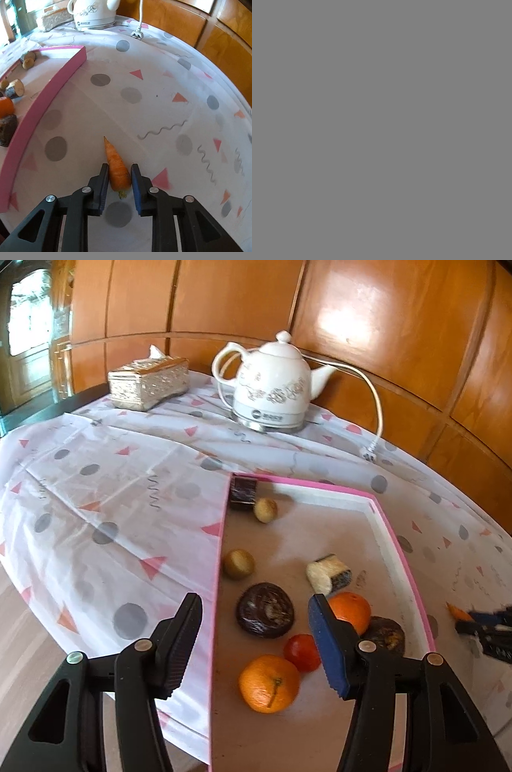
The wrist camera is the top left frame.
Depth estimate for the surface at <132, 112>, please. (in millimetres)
157 millimetres
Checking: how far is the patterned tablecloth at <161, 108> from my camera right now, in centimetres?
16.8 centimetres
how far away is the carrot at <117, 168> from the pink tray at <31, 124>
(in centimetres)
12.0 centimetres
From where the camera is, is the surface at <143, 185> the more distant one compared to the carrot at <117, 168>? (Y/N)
N
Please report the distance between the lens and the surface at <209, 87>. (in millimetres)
188 millimetres
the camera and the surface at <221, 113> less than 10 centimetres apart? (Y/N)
N
